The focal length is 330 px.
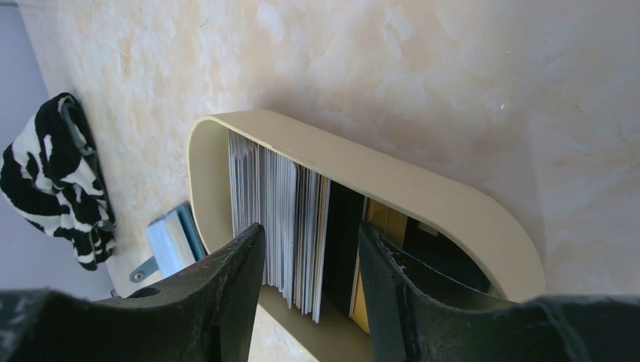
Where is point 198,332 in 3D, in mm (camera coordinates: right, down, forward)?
(-25, 30, 66)

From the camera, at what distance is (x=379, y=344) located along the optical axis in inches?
4.06

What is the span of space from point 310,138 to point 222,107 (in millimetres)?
116

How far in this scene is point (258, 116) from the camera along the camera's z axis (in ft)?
0.572

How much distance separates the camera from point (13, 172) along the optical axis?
58.4cm

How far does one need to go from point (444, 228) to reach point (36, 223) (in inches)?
31.37

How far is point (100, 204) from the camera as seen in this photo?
0.586 m

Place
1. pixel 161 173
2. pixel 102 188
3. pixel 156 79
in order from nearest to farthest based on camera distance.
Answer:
1. pixel 156 79
2. pixel 161 173
3. pixel 102 188

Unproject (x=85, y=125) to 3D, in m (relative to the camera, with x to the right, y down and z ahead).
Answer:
(-0.393, -0.097, 0.540)

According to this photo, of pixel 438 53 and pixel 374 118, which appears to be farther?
pixel 374 118

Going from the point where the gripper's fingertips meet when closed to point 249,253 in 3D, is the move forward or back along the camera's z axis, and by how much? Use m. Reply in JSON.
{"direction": "back", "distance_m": 0.038}

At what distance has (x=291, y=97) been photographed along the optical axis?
0.604 ft

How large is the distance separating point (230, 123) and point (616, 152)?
146mm

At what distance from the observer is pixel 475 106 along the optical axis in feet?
0.389

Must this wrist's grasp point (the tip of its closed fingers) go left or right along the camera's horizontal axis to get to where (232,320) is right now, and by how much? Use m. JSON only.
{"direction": "left", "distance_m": 0.020}

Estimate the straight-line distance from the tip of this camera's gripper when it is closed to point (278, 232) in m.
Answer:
0.030

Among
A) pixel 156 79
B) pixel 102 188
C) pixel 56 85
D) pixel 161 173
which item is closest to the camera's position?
pixel 156 79

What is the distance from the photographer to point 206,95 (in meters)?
0.249

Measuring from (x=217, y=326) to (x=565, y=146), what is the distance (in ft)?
0.378

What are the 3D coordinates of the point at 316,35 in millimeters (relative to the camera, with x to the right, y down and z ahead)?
(-2, -73, 160)

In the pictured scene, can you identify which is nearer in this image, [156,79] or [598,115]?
[598,115]

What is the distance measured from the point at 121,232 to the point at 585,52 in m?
0.681

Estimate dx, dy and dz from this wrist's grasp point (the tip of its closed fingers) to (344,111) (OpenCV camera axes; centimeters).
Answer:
(1.6, -5.6, 1.2)

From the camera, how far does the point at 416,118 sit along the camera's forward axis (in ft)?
0.445

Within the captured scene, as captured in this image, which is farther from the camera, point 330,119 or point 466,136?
point 330,119

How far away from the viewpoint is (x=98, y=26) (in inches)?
14.90

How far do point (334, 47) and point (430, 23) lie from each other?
4.8 cm
